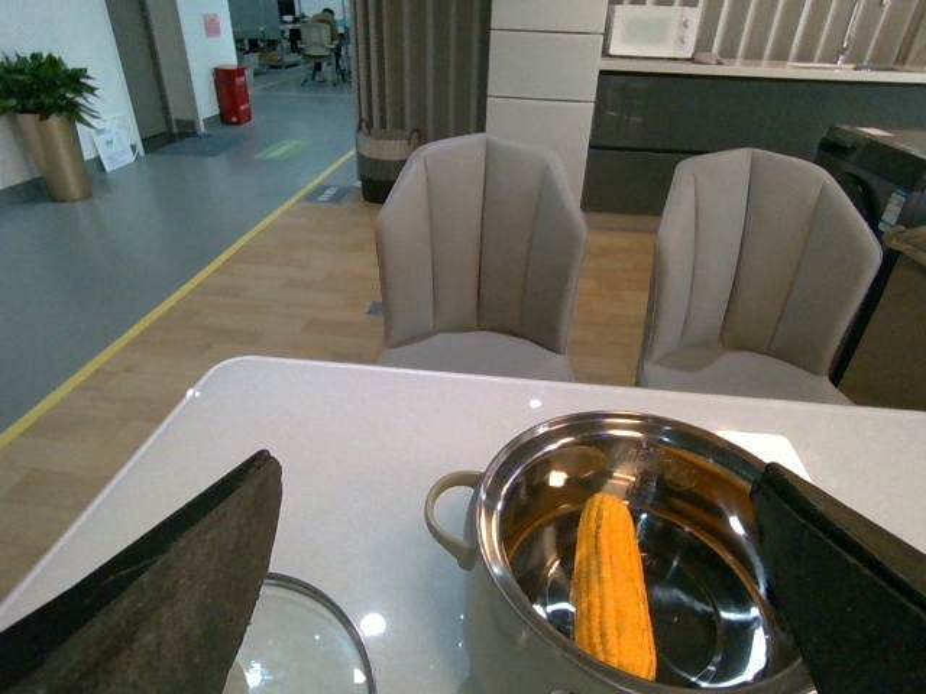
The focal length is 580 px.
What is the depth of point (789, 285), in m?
1.330
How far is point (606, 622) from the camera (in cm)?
36.2
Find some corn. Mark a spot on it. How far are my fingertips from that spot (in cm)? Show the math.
Where the fingertips would meet: at (512, 477), depth ≈ 10.2 cm
Corn: at (609, 589), depth ≈ 38.4 cm
Ahead = object depth - fingertip depth = 38.4 - 10.2 = 28.2 cm
Right of the fingertips ≈ 9.0 cm
Down from the fingertips ≈ 13.5 cm
Distance = √(ahead² + right² + down²) = √(28.2² + 9.0² + 13.5²) = 32.5 cm
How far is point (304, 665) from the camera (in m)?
0.435
